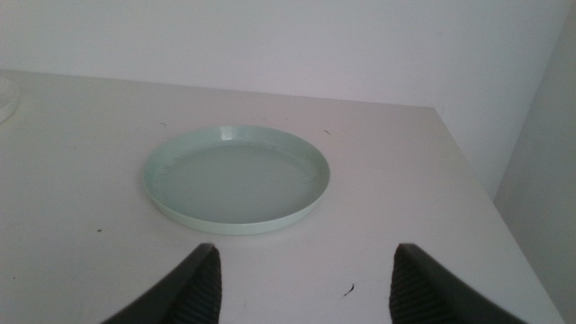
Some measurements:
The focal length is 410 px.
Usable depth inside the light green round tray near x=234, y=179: 1.6 cm
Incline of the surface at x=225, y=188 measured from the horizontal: 1 degree
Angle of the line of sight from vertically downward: 60 degrees
